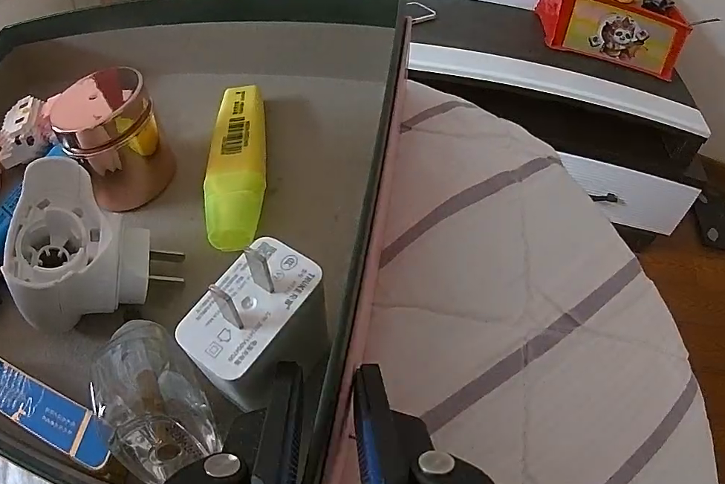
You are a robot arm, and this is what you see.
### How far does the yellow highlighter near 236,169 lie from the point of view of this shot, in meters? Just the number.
0.184

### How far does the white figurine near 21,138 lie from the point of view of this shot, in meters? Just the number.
0.205

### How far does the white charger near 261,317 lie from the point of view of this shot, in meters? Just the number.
0.114

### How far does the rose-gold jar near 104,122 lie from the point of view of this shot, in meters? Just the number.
0.157

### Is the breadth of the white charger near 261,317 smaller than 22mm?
No.

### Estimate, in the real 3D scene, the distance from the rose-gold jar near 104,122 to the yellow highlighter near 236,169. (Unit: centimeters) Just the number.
5.8

